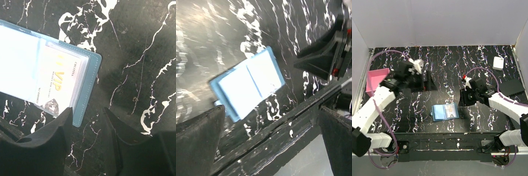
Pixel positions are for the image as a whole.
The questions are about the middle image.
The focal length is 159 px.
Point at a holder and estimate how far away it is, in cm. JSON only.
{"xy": [248, 82], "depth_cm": 34.7}
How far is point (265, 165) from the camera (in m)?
0.433
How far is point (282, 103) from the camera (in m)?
0.430
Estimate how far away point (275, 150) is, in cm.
45.1
